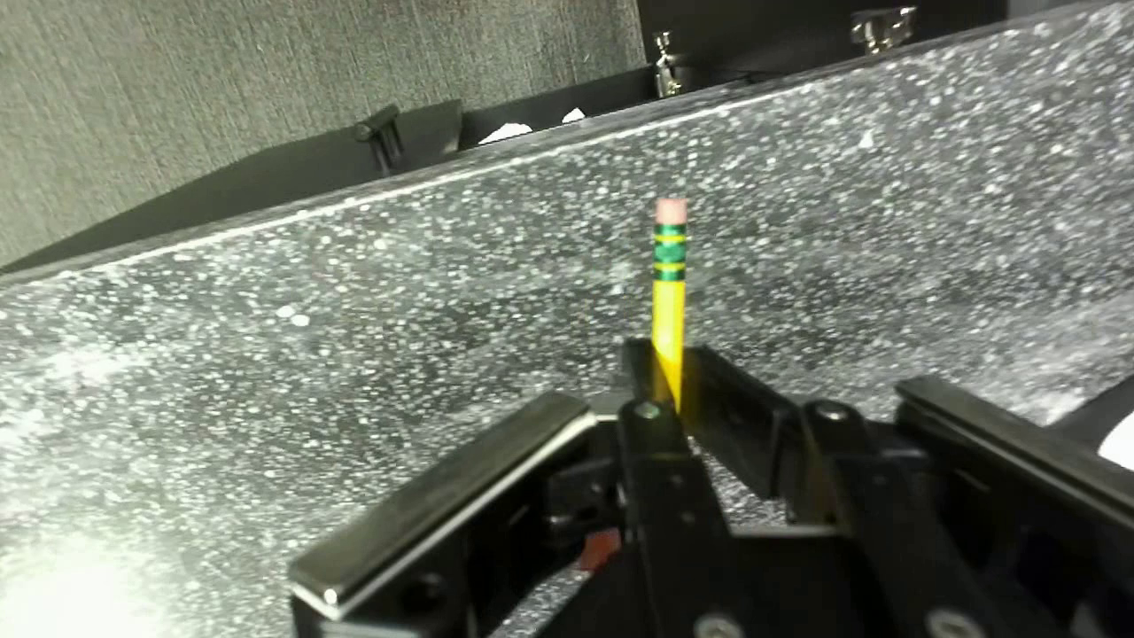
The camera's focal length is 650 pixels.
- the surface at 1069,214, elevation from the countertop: 0.00 meters
